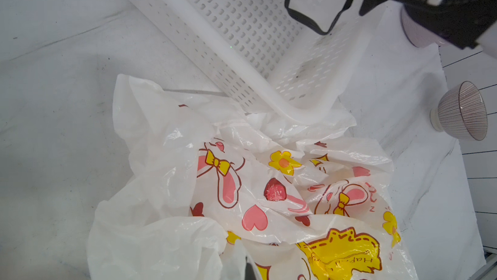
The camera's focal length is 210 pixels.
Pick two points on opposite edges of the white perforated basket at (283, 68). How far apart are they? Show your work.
True size ≈ 24.9 cm
Edge pixels: (131, 1), (353, 72)
Size in pixels = √((353 − 131)² + (72 − 1)²) = 233 px
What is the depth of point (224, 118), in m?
0.24
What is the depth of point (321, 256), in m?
0.21
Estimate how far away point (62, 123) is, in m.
0.19
